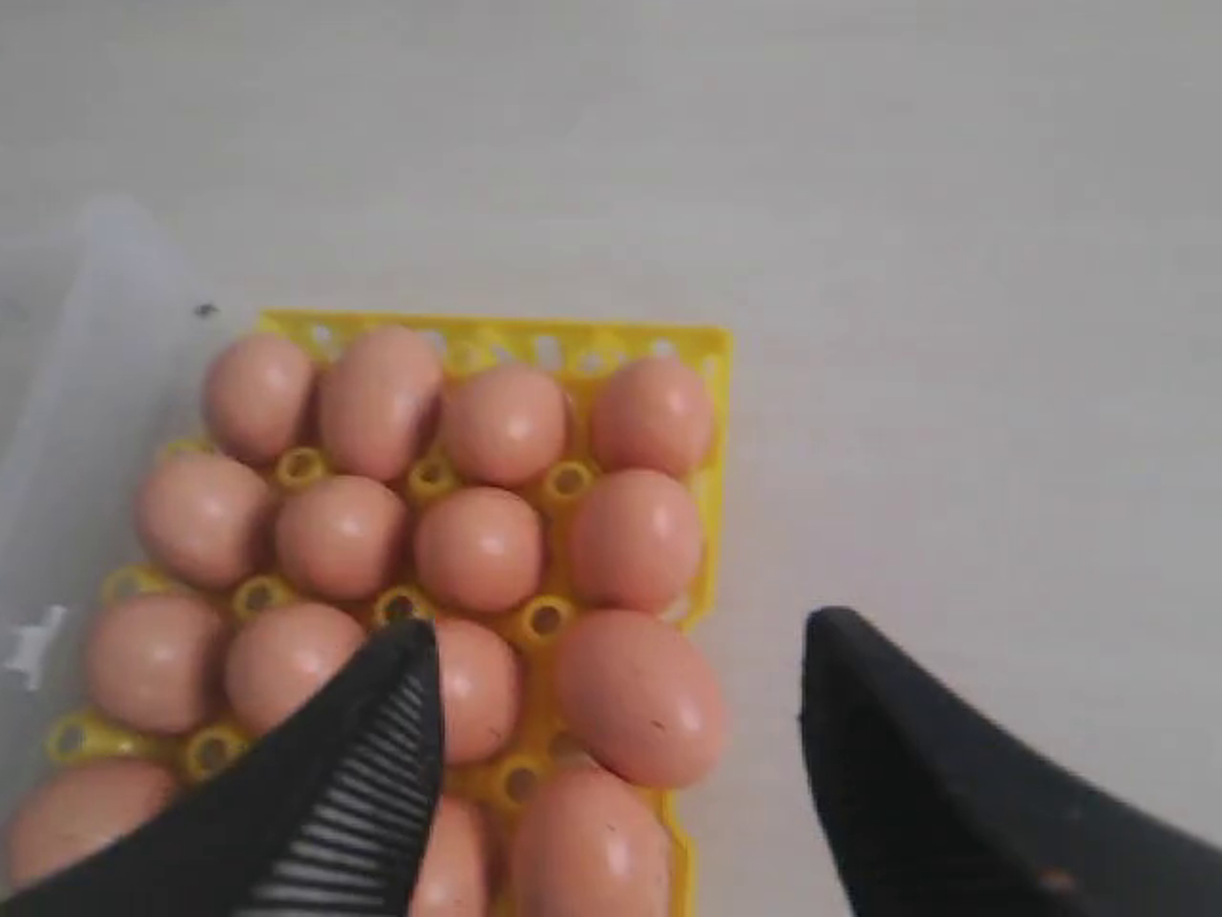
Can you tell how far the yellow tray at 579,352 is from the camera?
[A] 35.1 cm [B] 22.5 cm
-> A
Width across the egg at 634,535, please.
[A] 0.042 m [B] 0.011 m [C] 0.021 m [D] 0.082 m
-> A
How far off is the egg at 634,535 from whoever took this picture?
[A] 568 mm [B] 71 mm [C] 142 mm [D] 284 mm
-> D
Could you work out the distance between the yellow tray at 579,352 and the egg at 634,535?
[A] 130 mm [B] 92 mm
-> B
